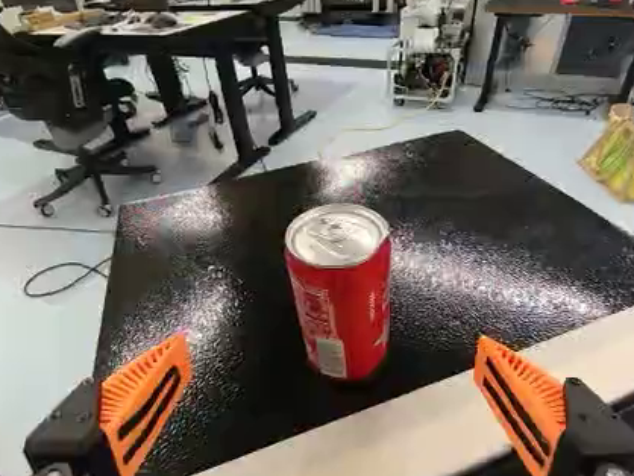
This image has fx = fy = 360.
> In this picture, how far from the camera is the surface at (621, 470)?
about 0.10 m
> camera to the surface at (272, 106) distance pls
about 3.10 m
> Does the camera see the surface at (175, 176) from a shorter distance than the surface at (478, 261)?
nope
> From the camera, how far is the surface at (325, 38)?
about 4.79 m
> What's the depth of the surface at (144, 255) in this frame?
about 0.36 m
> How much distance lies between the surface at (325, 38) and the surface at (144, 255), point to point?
about 5.10 m
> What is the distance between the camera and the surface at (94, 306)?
about 1.44 m
